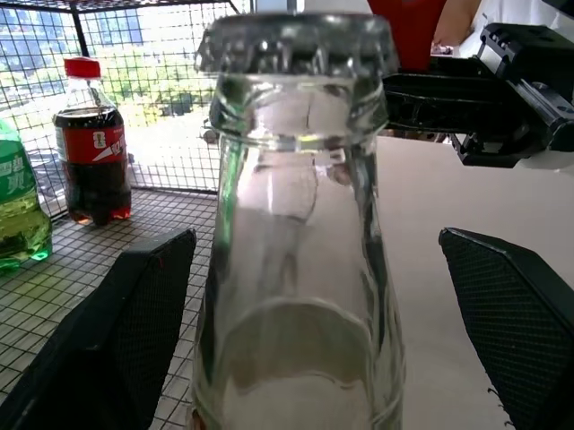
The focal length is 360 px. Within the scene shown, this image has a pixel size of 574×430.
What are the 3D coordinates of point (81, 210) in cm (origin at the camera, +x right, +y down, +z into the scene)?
(-21.0, -0.3, 36.0)

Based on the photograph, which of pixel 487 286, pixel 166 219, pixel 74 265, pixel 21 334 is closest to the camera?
pixel 487 286

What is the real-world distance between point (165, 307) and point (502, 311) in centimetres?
7.0

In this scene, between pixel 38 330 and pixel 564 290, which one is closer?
pixel 564 290

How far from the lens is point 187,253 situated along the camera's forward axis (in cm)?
9.1

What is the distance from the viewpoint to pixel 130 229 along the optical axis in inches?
14.31

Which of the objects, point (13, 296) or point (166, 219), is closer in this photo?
point (13, 296)

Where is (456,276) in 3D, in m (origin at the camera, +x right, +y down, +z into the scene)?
(0.045, 0.017, 0.093)

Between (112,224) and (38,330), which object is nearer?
(38,330)

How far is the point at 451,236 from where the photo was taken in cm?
9.6

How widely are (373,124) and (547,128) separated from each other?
0.283 feet

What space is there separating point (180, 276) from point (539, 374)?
7.6 cm

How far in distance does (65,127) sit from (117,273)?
1.046ft

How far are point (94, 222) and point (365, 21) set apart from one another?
36.9 cm

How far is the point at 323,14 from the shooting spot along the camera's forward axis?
7.3 cm

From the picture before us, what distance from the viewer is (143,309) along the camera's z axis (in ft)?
0.217

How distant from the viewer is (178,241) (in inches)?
3.33

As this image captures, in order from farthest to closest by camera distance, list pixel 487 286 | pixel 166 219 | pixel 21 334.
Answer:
1. pixel 166 219
2. pixel 21 334
3. pixel 487 286

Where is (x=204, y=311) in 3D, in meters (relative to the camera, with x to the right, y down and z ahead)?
(-0.016, 0.019, 0.071)

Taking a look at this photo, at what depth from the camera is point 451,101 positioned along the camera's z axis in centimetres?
14.1

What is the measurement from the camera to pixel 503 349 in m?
0.072

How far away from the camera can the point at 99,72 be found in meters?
0.332

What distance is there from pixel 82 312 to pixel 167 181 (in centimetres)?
42.5
